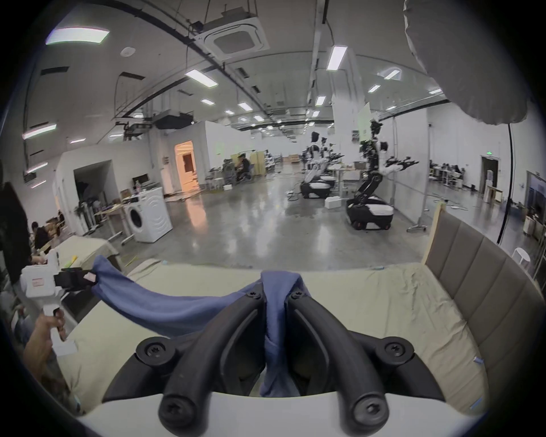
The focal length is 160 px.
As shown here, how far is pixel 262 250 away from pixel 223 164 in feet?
17.760

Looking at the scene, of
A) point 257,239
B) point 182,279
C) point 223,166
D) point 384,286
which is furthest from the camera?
point 223,166

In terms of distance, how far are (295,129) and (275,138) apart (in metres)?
1.047

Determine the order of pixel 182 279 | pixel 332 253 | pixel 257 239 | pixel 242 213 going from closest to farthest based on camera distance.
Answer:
pixel 182 279, pixel 332 253, pixel 257 239, pixel 242 213

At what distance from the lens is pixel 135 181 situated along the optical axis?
16.860 ft

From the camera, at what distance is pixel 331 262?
1.556m

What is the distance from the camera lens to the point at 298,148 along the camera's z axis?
22.318 feet

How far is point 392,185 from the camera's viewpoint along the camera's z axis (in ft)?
8.391

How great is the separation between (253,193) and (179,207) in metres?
2.288

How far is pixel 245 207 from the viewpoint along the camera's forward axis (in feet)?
11.949

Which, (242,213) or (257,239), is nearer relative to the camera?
(257,239)

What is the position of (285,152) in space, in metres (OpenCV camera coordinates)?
(0.592, -3.021, 6.947)

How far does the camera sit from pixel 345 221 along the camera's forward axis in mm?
2397

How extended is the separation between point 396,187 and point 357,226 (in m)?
1.369

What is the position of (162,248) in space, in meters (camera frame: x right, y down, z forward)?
(-1.705, 0.457, 2.105)

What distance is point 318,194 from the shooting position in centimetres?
361.2

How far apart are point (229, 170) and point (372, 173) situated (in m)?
5.490

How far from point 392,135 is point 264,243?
3.006 metres

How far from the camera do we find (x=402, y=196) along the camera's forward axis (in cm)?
225.6

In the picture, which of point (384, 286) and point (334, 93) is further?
point (334, 93)

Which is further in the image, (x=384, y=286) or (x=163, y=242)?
(x=163, y=242)

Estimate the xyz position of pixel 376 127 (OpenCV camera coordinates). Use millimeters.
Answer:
(1412, -1250, 1677)

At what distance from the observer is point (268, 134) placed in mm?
6887
